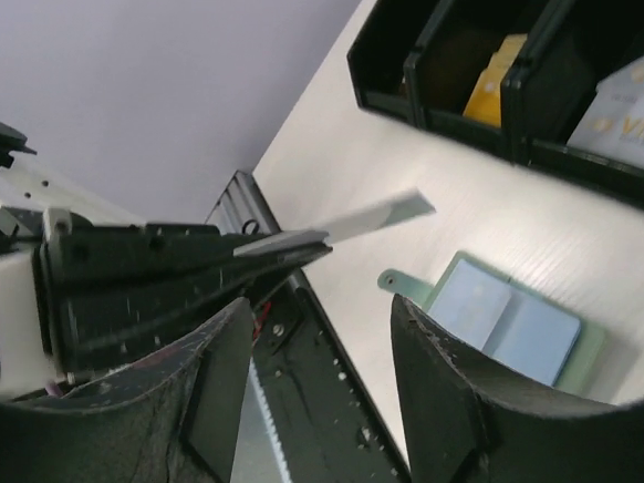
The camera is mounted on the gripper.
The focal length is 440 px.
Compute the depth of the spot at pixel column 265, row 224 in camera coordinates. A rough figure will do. 26 inches.
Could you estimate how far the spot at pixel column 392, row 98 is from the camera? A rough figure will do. 18 inches.
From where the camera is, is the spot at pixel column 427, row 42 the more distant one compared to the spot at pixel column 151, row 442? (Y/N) Y.
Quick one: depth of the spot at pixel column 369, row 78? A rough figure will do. 20 inches.
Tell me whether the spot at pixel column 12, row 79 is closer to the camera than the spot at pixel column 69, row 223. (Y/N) N.
